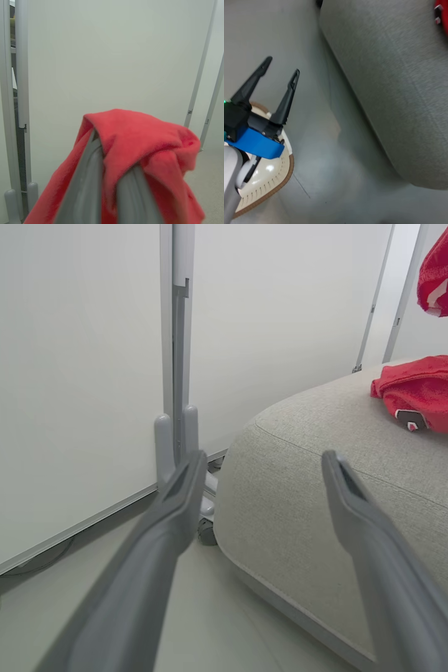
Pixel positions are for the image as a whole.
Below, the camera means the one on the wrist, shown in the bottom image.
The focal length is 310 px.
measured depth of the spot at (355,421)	392 mm
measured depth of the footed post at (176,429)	725 mm
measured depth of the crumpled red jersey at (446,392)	315 mm
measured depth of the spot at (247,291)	704 mm
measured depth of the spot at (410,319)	1187 mm
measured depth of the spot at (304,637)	501 mm
